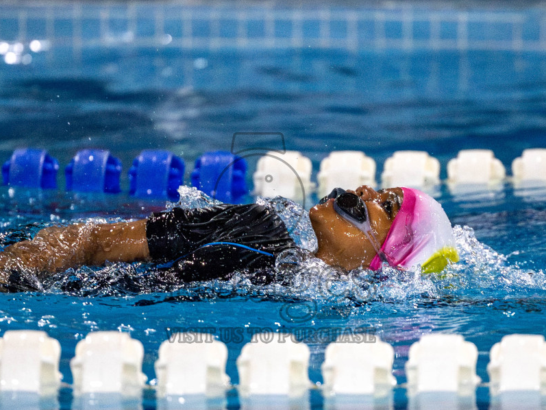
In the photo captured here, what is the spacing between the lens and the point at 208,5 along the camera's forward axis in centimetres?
1452

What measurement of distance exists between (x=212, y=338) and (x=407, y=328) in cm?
64

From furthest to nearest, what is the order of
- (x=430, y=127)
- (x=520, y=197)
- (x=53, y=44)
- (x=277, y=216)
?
(x=53, y=44) → (x=430, y=127) → (x=520, y=197) → (x=277, y=216)

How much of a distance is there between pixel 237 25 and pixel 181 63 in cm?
58

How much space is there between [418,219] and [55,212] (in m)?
2.46

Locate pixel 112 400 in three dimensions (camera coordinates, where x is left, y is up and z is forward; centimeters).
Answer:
(38, -47, 583)

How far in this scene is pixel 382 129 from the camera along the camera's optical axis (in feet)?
38.1

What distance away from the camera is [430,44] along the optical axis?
14.3 meters

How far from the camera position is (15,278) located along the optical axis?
7063 millimetres

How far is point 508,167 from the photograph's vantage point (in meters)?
10.5

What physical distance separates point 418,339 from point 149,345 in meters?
0.72

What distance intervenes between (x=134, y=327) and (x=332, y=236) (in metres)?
0.62

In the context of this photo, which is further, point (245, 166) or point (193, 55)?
point (193, 55)

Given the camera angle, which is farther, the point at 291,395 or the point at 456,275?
the point at 456,275

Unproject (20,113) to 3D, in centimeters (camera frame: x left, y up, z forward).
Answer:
(124, 45, 1204)

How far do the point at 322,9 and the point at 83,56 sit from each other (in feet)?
4.72

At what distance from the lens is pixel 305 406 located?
5764 millimetres

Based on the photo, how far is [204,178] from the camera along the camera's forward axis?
382 inches

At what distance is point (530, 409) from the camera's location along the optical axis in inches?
226

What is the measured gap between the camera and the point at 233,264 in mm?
7112

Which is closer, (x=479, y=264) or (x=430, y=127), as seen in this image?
(x=479, y=264)

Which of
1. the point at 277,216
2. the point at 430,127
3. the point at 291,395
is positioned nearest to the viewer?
the point at 291,395

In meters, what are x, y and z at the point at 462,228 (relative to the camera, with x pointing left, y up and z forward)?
(-0.60, -0.08, 7.79)
